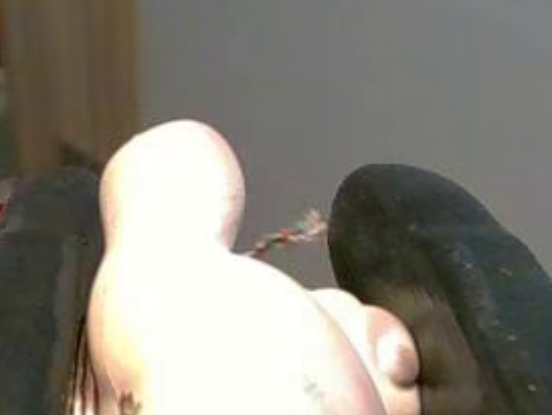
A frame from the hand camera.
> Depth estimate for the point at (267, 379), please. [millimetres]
63 mm
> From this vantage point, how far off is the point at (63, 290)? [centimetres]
7.0 cm
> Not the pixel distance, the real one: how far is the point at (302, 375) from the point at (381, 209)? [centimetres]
3.0 cm
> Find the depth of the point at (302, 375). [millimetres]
65 mm
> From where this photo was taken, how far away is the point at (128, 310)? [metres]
0.068 m
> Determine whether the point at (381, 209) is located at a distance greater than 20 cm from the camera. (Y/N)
N
